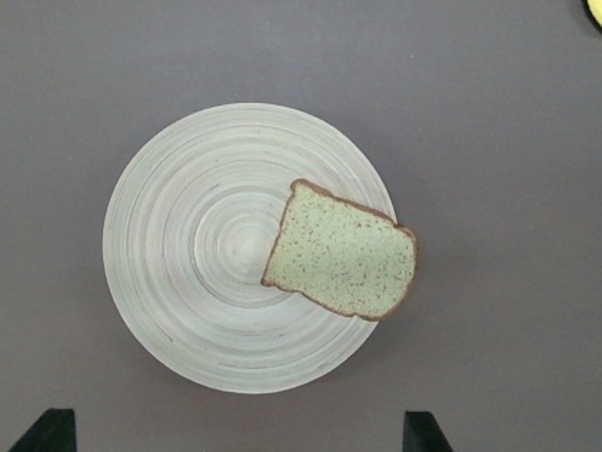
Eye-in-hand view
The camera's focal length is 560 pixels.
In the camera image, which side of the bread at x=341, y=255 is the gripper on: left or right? Left
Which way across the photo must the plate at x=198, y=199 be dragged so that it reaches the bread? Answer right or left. Right
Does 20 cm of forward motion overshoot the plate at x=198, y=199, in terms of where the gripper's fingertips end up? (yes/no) No
